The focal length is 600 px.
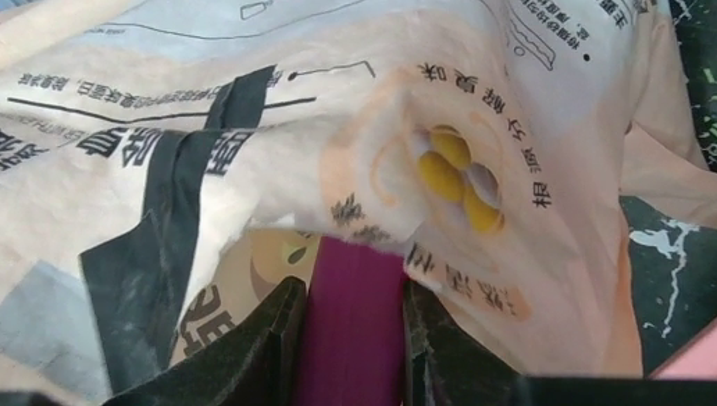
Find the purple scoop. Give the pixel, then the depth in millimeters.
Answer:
(348, 284), 116 millimeters

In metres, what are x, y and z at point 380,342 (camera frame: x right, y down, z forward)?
(0.004, 0.025, 0.108)

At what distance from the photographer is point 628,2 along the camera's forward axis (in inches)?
6.75

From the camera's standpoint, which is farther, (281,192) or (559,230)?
(559,230)

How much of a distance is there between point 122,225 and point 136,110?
1.66 inches

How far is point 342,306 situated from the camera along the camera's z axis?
0.370ft

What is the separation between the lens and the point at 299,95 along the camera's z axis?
0.391 feet

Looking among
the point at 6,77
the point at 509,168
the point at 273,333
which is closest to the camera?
the point at 273,333

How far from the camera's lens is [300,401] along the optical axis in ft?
0.333

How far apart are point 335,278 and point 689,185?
0.541 ft

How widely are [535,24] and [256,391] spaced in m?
0.117

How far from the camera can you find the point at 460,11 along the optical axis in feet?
0.431

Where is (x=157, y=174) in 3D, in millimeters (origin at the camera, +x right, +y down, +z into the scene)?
(-38, -5, 116)

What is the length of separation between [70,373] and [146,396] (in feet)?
0.149

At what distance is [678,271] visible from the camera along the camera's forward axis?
0.823 ft

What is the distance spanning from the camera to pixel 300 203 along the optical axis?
105mm

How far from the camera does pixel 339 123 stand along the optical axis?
112 mm

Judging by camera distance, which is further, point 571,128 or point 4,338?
point 571,128
